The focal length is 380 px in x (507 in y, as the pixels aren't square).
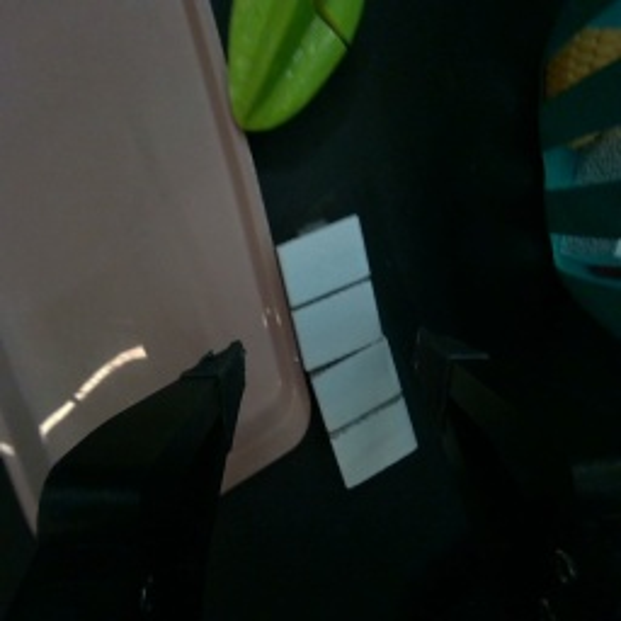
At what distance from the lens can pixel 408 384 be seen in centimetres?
23.9

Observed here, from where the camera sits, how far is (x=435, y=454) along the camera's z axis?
245mm
